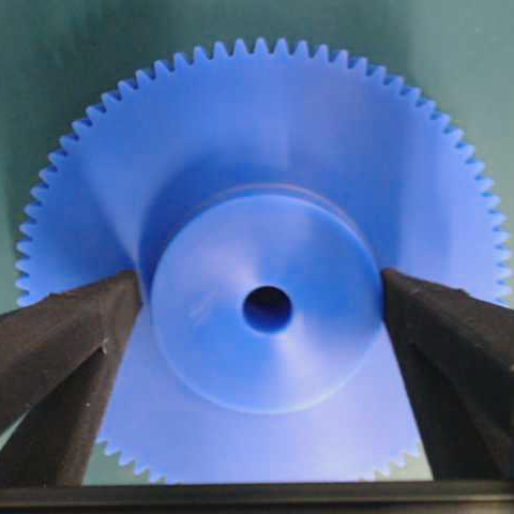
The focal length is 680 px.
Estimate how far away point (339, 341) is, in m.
0.170
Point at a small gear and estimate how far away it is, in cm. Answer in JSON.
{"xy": [266, 312], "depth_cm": 17.7}
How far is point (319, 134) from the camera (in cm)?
17.0
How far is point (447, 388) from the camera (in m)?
0.137
